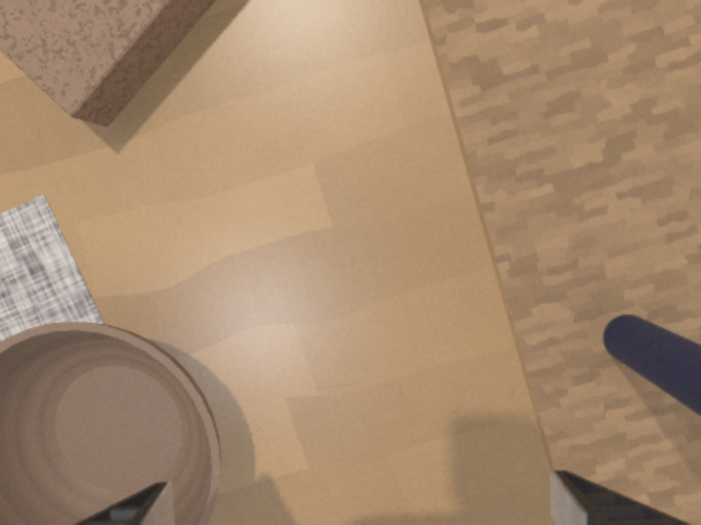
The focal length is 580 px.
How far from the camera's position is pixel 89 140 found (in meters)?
0.23

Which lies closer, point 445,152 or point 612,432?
point 445,152

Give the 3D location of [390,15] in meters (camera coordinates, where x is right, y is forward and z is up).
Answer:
(0.015, 0.217, 0.092)

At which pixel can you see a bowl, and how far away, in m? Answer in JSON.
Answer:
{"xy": [100, 425], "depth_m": 0.236}

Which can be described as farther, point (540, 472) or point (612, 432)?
point (612, 432)

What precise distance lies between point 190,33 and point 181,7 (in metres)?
0.02

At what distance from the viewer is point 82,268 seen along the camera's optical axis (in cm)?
23.4

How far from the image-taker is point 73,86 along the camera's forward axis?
7.81 inches

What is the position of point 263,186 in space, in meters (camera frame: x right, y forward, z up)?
(-0.034, 0.226, 0.030)

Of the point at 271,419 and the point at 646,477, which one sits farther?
the point at 646,477

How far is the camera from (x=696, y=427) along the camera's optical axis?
3.649 feet

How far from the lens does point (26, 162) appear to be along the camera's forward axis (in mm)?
231

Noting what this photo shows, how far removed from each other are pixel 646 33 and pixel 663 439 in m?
0.76

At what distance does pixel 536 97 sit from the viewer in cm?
106.7

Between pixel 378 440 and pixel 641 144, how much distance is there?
1.02 metres

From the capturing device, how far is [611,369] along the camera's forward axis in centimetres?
111.1

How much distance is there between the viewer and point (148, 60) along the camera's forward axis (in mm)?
213

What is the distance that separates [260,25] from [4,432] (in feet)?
0.61
